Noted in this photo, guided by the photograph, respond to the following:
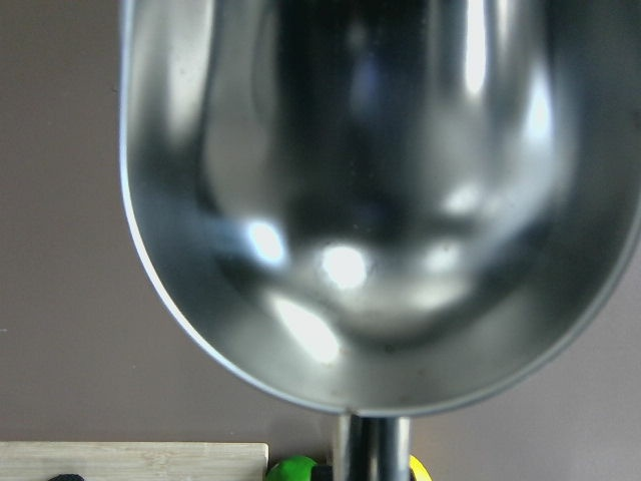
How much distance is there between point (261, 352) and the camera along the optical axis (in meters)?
0.131

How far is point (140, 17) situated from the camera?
0.145 m

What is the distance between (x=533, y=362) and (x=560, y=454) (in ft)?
1.197

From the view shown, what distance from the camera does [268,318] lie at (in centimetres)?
14.5

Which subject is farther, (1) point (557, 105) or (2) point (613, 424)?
(2) point (613, 424)

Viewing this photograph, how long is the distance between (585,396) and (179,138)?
413 millimetres

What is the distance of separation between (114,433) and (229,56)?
1.049 feet

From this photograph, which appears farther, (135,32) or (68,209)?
(68,209)

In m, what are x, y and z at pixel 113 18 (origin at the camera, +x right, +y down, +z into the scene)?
(-0.136, -0.144, 0.303)

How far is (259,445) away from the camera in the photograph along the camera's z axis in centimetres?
37.5

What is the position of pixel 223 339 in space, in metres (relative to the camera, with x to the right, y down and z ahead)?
(-0.027, 0.028, 0.129)

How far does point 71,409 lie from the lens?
1.168 ft

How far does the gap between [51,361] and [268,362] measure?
29.4cm

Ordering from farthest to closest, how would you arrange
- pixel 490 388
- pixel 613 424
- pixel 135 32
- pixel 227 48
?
pixel 613 424 > pixel 227 48 > pixel 135 32 > pixel 490 388

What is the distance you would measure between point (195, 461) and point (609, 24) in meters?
0.374

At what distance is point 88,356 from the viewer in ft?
1.145

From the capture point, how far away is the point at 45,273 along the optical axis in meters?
0.332

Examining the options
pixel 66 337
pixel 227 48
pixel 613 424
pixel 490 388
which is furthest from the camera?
pixel 613 424

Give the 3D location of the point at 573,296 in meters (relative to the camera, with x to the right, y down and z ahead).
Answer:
(0.081, 0.018, 0.148)

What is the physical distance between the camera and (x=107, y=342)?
1.143ft

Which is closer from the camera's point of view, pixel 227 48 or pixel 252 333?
pixel 252 333

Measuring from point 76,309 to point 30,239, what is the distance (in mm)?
59

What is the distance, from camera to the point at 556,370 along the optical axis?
398mm
